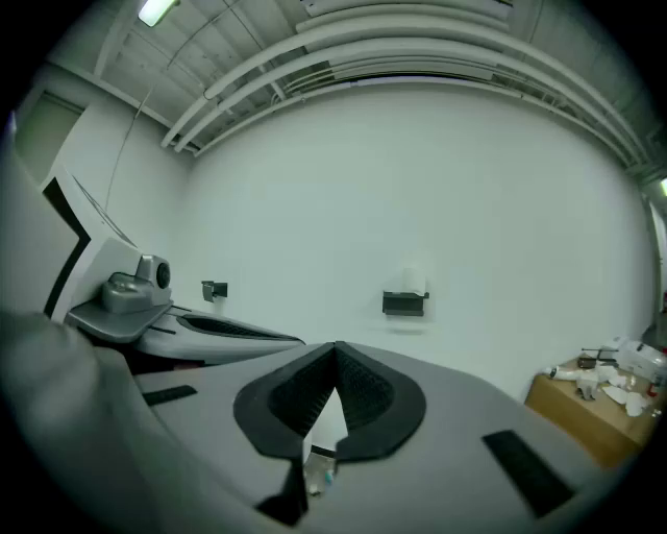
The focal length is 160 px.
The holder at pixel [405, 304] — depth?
61.8 centimeters
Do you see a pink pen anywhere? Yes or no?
no
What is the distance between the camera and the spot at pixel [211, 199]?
114.5 centimeters
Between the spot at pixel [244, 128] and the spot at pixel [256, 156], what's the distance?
60.2 centimeters
